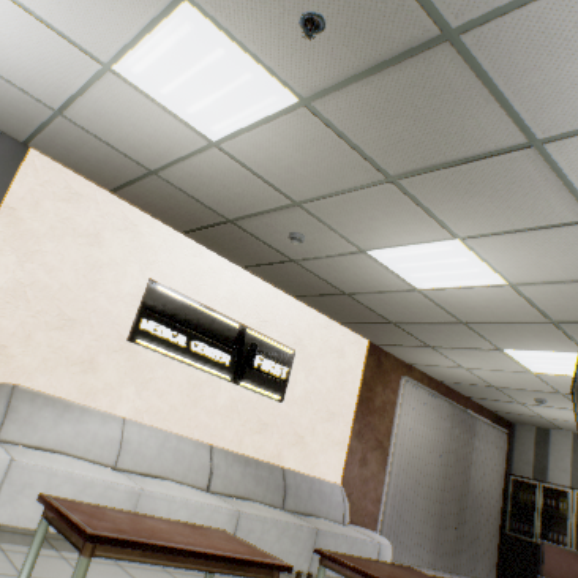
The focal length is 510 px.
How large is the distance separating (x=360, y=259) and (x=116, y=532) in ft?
11.6

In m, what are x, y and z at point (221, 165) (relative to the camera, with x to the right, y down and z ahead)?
(-0.59, -1.08, 4.24)

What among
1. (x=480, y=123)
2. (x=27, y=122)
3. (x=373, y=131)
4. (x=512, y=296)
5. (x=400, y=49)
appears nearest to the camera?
(x=400, y=49)

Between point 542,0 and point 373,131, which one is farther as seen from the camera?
point 373,131

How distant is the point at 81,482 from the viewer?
4.17 m

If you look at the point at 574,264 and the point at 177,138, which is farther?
the point at 574,264

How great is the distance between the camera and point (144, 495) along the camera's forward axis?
4.58 meters

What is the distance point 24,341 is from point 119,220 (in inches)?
64.2

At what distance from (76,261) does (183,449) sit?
2.39 m

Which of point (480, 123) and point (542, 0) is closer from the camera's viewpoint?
point (542, 0)

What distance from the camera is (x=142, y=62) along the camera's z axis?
126 inches

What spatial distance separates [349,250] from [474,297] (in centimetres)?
147

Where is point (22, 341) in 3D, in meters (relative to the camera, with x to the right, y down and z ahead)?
(-2.59, 0.51, 4.70)

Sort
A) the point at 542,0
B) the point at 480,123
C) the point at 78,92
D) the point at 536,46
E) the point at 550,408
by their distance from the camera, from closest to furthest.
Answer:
the point at 542,0, the point at 536,46, the point at 480,123, the point at 78,92, the point at 550,408

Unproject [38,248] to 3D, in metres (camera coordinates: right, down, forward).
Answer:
(-2.53, -0.41, 4.83)

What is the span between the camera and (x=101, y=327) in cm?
527

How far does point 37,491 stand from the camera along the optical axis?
3.92 m

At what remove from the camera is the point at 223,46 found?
2918 millimetres

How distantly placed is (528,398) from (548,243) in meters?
5.81

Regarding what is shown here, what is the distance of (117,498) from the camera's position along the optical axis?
4.39m

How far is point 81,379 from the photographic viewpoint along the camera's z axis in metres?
5.10

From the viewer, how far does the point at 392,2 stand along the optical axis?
2.42 metres

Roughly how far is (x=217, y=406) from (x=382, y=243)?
2.91 m
